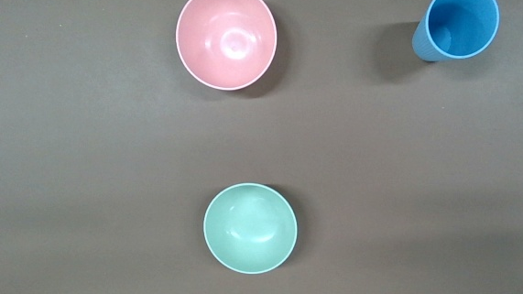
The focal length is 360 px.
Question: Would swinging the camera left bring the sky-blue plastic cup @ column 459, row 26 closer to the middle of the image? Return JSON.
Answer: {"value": "no"}

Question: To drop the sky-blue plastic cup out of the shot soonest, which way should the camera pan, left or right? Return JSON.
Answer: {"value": "left"}

